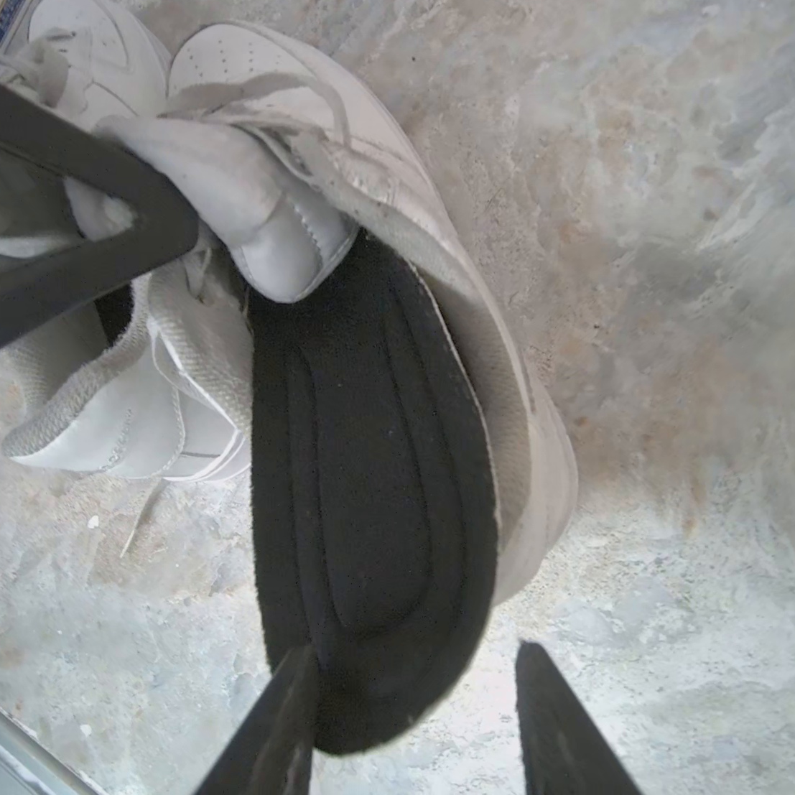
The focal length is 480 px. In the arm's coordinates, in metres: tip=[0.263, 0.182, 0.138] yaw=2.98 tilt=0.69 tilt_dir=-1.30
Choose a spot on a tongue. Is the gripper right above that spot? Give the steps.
Tongue: at (256, 187)
Going straight down, the gripper lands at: (512, 557)
Gap right in the image ~ -0.051 m
Gap up in the image ~ 0.107 m
Image right, in the arm's axes = (cos(yaw), sin(yaw)) = (cos(2.98), sin(2.98)) = (-0.987, 0.161)
Image up, in the arm's axes = (-sin(yaw), cos(yaw)) = (-0.161, -0.987)
Move = gap right * image right + gap up * image up = -0.051 * (-0.987, 0.161) + 0.107 * (-0.161, -0.987) = (0.033, -0.114) m
New position = tip + move = (0.263, 0.182) + (0.033, -0.114) = (0.296, 0.068) m
Distance to move = sqrt(0.033**2 + (-0.114)**2) = 0.119 m
Lined up (within 0.02 m)? 0.119 >= 0.02, so no
